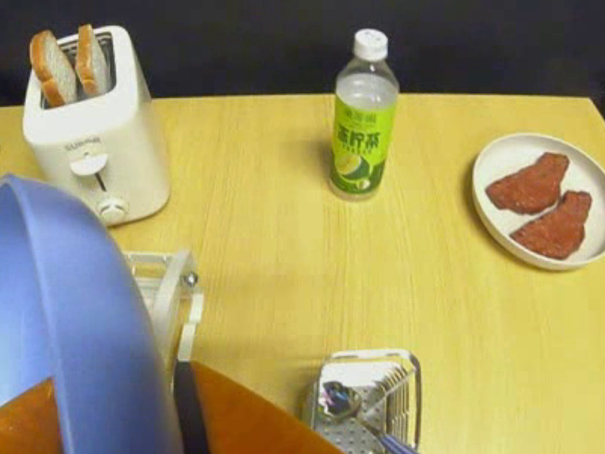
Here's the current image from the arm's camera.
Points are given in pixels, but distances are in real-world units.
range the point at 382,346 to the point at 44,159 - 38.5 centimetres
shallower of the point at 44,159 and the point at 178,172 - the point at 44,159
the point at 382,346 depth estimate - 45.3 centimetres
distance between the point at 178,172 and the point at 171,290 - 28.5 centimetres
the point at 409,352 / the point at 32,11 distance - 70.7 centimetres
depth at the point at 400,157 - 61.1 centimetres
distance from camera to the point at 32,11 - 57.9 centimetres
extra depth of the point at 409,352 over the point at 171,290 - 9.8 centimetres
